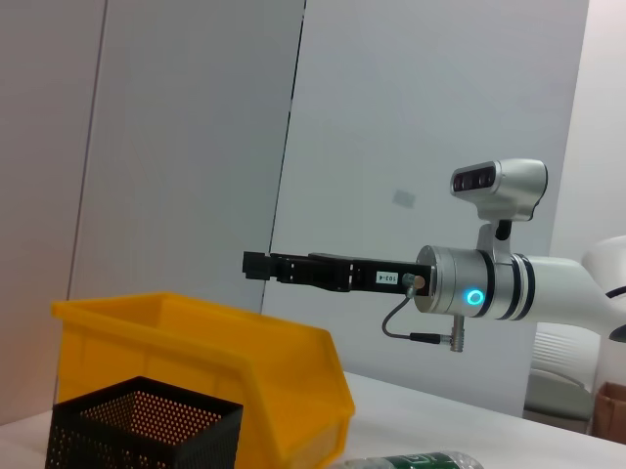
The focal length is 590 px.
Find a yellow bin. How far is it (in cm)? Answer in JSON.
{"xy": [277, 366], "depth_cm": 53.0}
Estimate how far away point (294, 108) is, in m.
0.93
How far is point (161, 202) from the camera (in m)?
0.67
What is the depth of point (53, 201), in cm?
52.7
